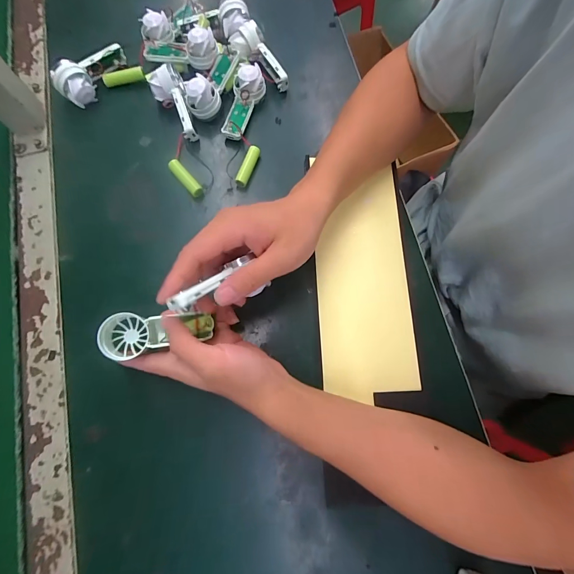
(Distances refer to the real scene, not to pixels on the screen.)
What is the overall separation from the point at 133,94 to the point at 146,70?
0.108 feet

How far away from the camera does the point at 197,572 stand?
11.05 inches

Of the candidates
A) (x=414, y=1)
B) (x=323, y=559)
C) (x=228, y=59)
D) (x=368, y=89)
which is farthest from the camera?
(x=414, y=1)

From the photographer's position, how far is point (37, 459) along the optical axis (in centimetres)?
30.5

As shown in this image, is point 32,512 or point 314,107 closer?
point 32,512

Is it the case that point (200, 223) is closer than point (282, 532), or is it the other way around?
point (282, 532)

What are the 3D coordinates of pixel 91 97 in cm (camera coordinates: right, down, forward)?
(-23.7, -22.9, 38.6)

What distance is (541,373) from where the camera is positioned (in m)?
0.279

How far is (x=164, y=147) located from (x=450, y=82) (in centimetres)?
31.5

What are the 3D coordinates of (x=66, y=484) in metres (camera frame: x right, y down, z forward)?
(-0.208, 0.186, 0.300)

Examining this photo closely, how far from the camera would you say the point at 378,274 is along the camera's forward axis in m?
0.385

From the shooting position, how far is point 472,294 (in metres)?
0.362

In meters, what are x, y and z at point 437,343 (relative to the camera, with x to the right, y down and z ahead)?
(0.168, 0.062, 0.355)

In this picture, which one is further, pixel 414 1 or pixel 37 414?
pixel 414 1

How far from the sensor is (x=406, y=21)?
4.932 ft

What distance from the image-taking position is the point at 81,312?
33.9 centimetres

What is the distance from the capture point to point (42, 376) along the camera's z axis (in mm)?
324

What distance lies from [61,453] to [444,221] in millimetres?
468

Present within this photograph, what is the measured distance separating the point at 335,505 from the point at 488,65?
15.68 inches

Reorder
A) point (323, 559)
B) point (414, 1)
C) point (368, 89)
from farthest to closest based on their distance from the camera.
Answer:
1. point (414, 1)
2. point (368, 89)
3. point (323, 559)

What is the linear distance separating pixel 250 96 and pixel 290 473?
0.425 meters

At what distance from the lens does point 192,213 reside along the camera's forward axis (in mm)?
373

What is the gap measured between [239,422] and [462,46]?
0.392 metres
